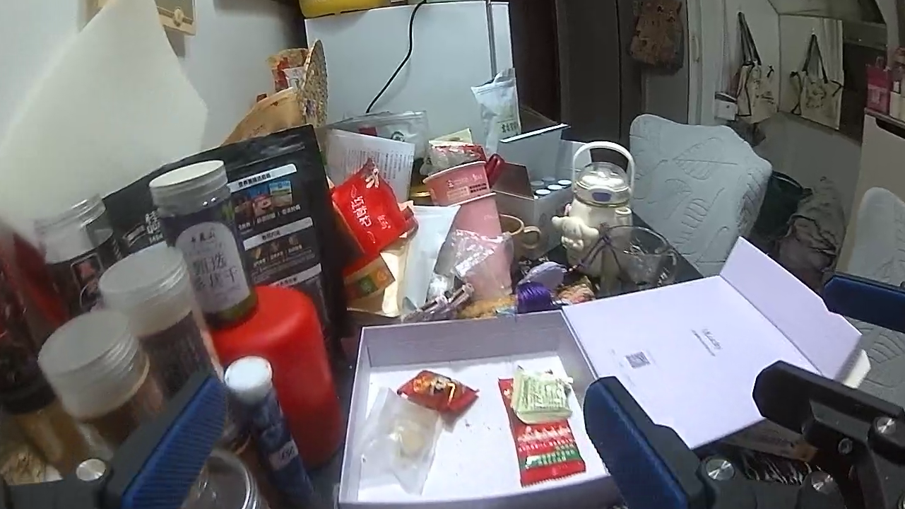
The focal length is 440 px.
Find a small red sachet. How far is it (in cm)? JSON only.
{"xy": [432, 389], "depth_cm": 40.3}
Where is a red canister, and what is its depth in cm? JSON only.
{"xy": [283, 329], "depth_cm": 31.5}
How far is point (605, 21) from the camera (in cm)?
273.6
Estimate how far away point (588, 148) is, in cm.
56.6
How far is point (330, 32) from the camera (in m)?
0.966
